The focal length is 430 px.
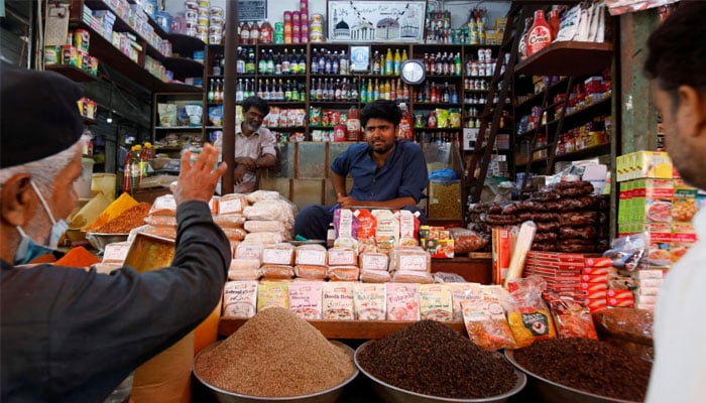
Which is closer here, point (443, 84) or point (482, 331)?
point (482, 331)

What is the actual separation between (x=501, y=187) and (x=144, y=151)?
11.9ft

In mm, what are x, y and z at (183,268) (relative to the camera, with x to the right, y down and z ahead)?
(-289, 114, 736)

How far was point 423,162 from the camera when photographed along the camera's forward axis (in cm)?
289

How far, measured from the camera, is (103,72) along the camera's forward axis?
5.02 m

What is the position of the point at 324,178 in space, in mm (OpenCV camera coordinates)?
(-259, -205, 3908)

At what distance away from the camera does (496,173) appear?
5672 millimetres

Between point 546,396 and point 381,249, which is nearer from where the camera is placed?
point 546,396

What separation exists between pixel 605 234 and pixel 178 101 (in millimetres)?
5398

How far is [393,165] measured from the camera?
2904 mm

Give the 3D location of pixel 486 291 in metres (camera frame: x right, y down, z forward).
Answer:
(0.50, 0.34, 1.62)

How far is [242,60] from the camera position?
19.2 ft

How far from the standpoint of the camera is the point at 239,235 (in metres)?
2.06

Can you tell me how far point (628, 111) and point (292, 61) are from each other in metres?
4.63

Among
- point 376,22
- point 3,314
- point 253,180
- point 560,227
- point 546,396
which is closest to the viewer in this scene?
point 3,314

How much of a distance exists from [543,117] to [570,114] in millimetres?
624

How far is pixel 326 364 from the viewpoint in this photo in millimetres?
1299

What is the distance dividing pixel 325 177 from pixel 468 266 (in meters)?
2.13

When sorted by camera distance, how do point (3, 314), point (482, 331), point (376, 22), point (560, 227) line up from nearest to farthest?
point (3, 314)
point (482, 331)
point (560, 227)
point (376, 22)

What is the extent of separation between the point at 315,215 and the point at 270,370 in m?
1.41

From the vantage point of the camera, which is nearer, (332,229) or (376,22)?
(332,229)

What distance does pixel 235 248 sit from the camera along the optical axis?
1923 mm

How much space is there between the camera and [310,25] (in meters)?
6.02
